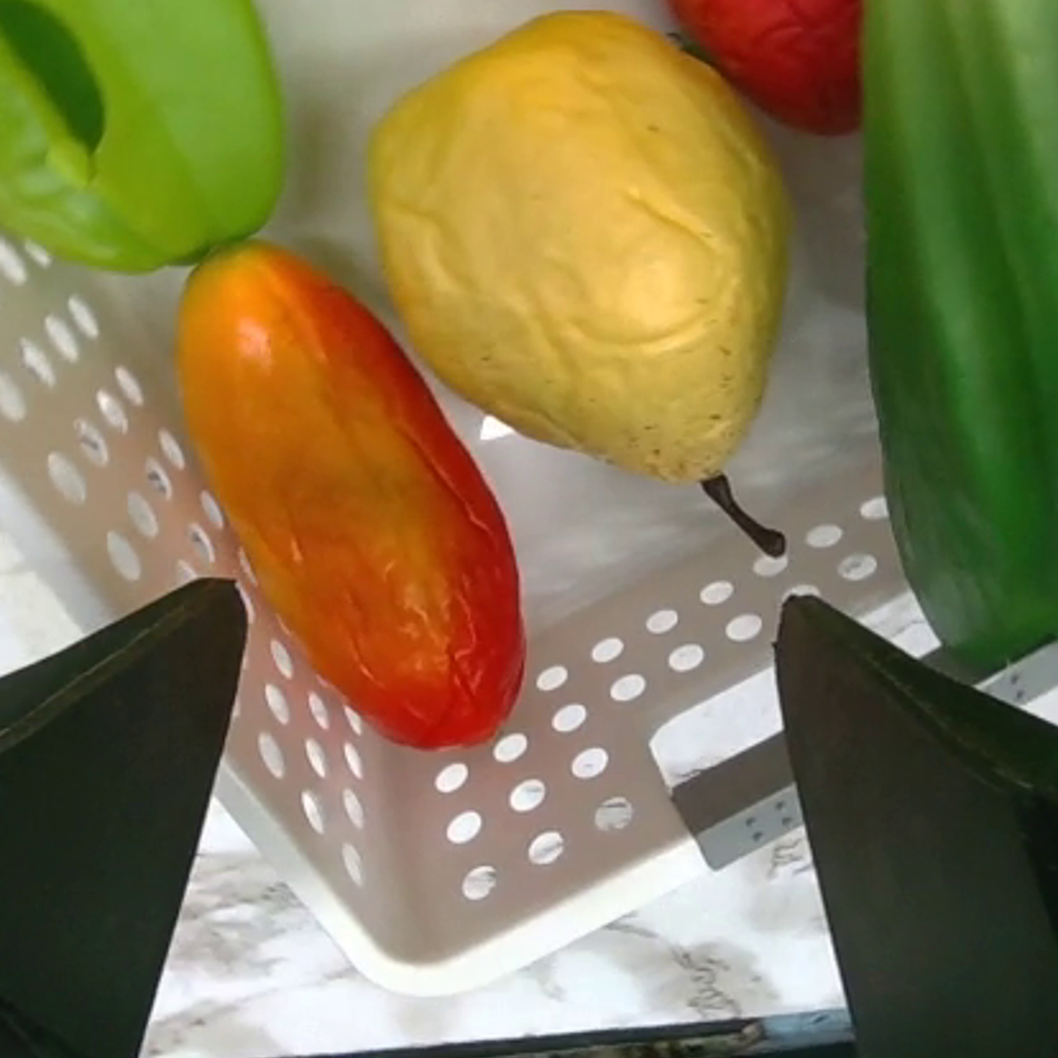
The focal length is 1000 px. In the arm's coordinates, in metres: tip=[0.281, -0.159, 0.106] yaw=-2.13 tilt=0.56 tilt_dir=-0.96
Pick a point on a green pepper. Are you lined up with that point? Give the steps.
Green pepper: pixel (52, 60)
Where the gripper would land: (458, 522)
Gap right in the picture ≈ -0.057 m
Gap up in the picture ≈ 0.079 m
Picture right, in the arm's axes = (cos(yaw), sin(yaw)) = (cos(-2.13), sin(-2.13)) = (-0.531, -0.848)
Picture up, in the arm's axes = (-sin(yaw), cos(yaw)) = (0.848, -0.531)
Move = gap right * picture right + gap up * picture up = -0.057 * (-0.531, -0.848) + 0.079 * (0.848, -0.531) = (0.097, 0.006) m
New position = tip + move = (0.281, -0.159) + (0.097, 0.006) = (0.378, -0.153) m
Distance to move = sqrt(0.097^2 + 0.006^2) = 0.097 m
Lined up (within 0.02 m)? 0.097 >= 0.02, so no
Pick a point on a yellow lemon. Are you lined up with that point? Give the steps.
Yellow lemon: pixel (583, 238)
Where the gripper would land: (458, 522)
Gap right in the picture ≈ 0.016 m
Gap up in the picture ≈ 0.054 m
Picture right, in the arm's axes = (cos(yaw), sin(yaw)) = (cos(-2.13), sin(-2.13)) = (-0.531, -0.848)
Picture up, in the arm's axes = (-sin(yaw), cos(yaw)) = (0.848, -0.531)
Move = gap right * picture right + gap up * picture up = 0.016 * (-0.531, -0.848) + 0.054 * (0.848, -0.531) = (0.037, -0.042) m
New position = tip + move = (0.281, -0.159) + (0.037, -0.042) = (0.318, -0.201) m
Distance to move = sqrt(0.037^2 + (-0.042)^2) = 0.056 m
Lined up (within 0.02 m)? 0.056 >= 0.02, so no
